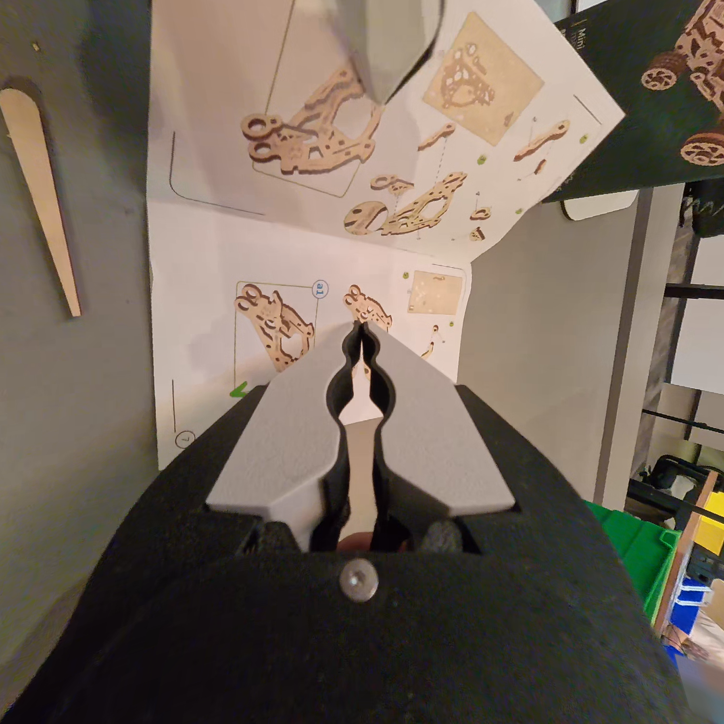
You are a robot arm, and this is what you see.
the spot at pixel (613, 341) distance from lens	15.4 inches.
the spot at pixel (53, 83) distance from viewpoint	3.2 inches.
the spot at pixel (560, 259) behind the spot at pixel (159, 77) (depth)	7.2 inches.
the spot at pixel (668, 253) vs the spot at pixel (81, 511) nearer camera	The spot at pixel (81, 511).
